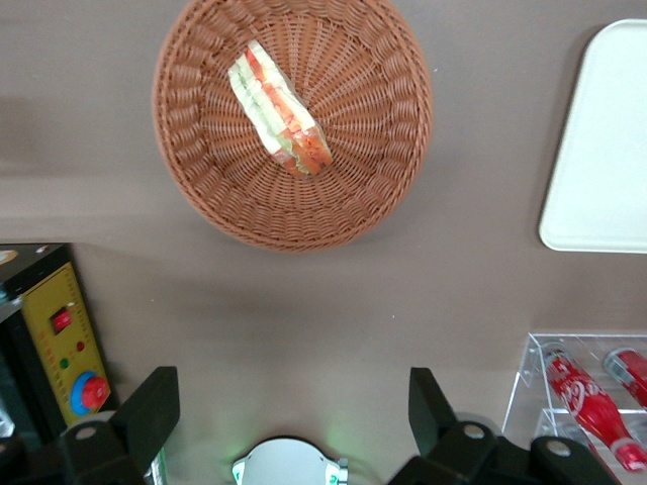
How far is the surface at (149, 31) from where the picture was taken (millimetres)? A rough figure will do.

427 millimeters.

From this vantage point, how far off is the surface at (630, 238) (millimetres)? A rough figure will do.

512 millimeters.

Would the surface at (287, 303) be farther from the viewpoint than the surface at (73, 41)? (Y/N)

Y.

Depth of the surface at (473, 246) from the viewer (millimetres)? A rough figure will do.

522 millimeters.

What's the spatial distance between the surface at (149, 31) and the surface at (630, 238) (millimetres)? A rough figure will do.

641 millimeters.

